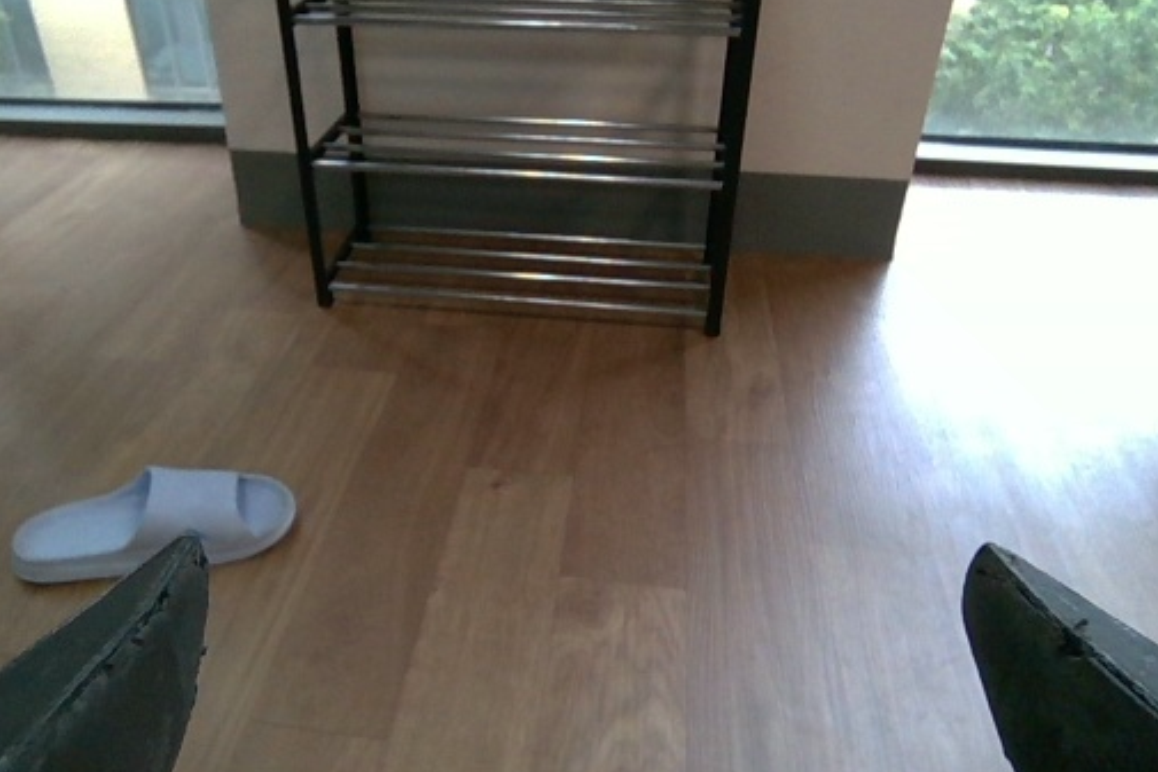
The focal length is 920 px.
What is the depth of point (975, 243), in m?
1.30
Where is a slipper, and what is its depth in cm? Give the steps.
Position in the image: (95, 537)
Endpoints: (14, 535), (294, 504)
Size in pixels = sqrt((294 - 14)^2 + (535 - 504)^2) = 282 px
Actual size ≈ 24.1 cm
Distance from the camera = focal length * actual size / size in pixels = 920 * 24.1 / 282 = 78.6 cm
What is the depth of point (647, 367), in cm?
103.5
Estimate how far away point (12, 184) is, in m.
1.51
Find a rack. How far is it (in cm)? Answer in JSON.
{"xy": [452, 266], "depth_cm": 125.1}
